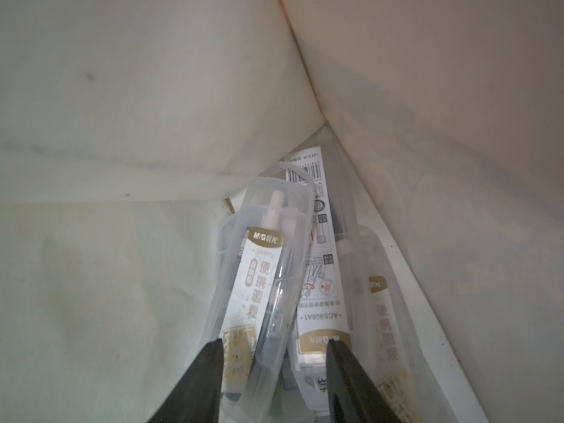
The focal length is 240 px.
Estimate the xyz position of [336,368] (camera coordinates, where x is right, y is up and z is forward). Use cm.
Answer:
(1.8, -5.0, 8.0)

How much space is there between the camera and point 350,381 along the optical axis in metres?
0.07

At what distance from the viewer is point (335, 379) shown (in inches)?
3.21

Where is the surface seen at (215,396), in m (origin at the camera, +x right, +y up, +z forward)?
(-0.023, -0.060, 0.081)

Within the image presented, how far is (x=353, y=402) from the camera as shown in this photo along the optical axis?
0.217ft

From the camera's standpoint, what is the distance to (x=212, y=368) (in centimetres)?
7.6

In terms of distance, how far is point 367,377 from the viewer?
0.236ft

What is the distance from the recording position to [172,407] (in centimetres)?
5.9

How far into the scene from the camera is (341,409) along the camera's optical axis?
7.8 cm

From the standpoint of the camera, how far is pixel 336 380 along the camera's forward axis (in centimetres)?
8.1

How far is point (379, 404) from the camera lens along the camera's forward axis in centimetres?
6.3
